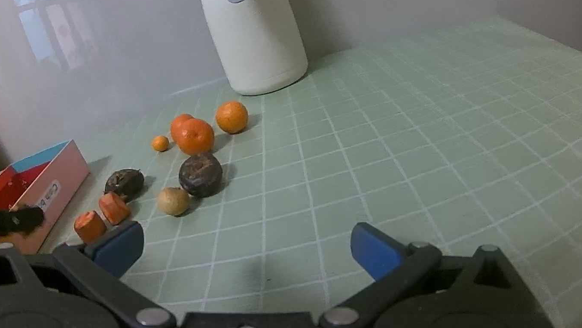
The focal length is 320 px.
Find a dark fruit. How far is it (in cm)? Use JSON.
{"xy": [199, 175], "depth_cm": 27.9}
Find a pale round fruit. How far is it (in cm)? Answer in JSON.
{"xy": [173, 201], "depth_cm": 26.0}
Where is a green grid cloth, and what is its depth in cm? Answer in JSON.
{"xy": [460, 138], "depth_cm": 22.3}
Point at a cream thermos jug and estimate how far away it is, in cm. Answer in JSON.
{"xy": [250, 18], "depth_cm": 40.3}
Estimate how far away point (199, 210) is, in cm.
27.0
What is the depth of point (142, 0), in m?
0.517
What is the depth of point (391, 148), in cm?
24.9
